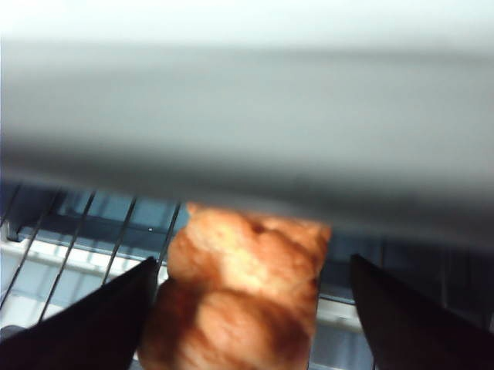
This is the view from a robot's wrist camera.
The distance from the camera to the bread is 9 cm.
